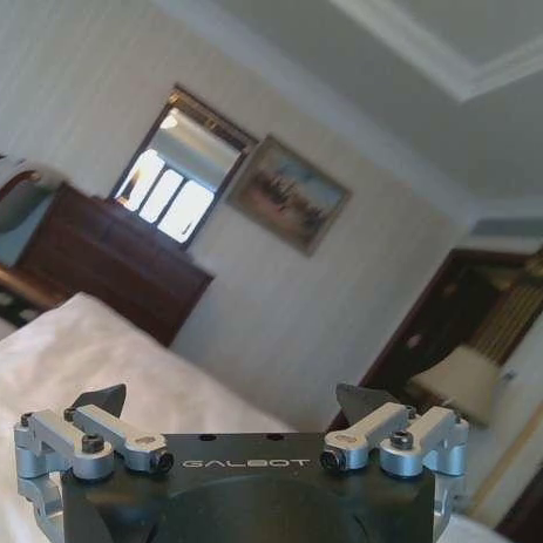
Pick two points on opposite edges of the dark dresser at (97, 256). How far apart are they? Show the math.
Actual size ≈ 113.8 cm
Edge pixels: (40, 223), (190, 311)
Apparent size = √((190 − 40)² + (311 − 223)²) = 174 px
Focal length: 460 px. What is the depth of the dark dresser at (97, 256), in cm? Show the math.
Distance from the camera = focal length × actual size / apparent size = 460 × 113.8 / 174 = 300.9 cm
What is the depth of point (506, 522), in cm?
203.2
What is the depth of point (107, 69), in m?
3.323
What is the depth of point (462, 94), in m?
2.577
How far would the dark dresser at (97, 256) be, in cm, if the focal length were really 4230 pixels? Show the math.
Distance from the camera = focal length × actual size / apparent size = 4230 × 113.8 / 174 = 2766.5 cm
